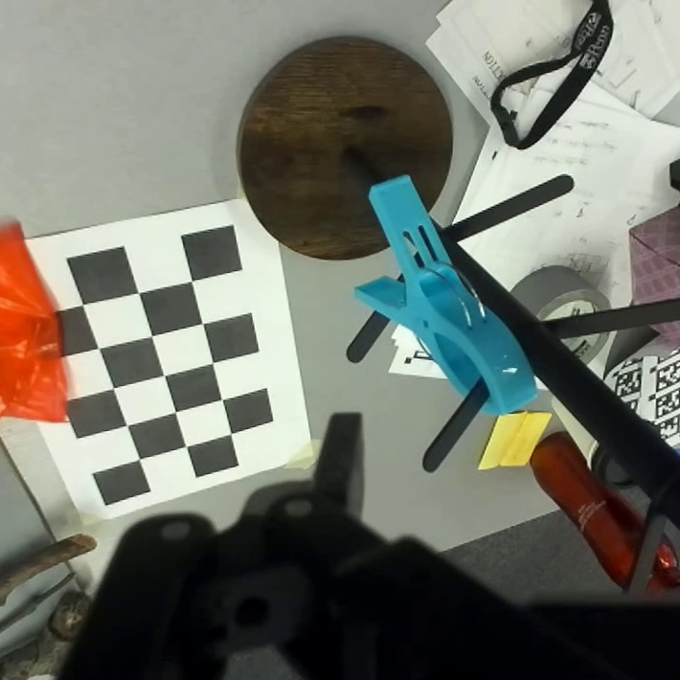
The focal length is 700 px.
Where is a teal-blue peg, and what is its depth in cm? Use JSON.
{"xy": [449, 316], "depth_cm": 31.8}
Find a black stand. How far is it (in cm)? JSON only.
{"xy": [564, 364], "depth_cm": 30.0}
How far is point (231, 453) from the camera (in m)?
0.651
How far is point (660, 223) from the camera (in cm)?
68.4
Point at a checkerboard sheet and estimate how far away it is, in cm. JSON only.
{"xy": [170, 360], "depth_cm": 57.6}
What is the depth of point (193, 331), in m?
0.571
